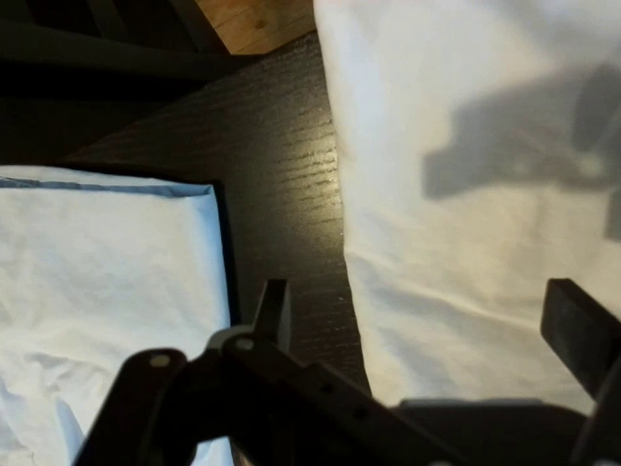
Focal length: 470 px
(1) What depth would a depth sensor at the camera report for pixel <477, 220>?
(A) 108 millimeters
(B) 213 millimeters
Solution: (B) 213 millimeters
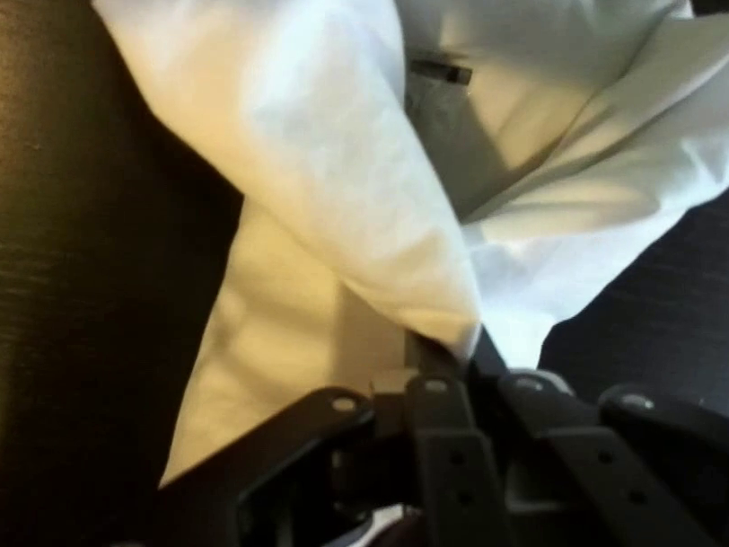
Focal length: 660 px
(2) What depth would a depth sensor at the camera report for the towel located at <325, 120>?
(A) 149 millimeters
(B) 98 millimeters
Solution: (A) 149 millimeters
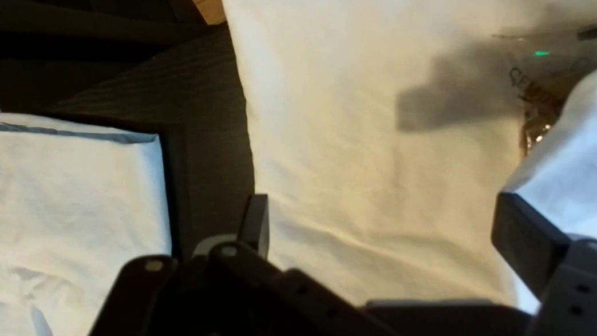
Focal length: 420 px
(3) What depth would a depth sensor at the camera report for the smaller folded white cloth located at <50, 200>?
(A) 73 millimeters
(B) 203 millimeters
(C) 338 millimeters
(D) 121 millimeters
Solution: (C) 338 millimeters
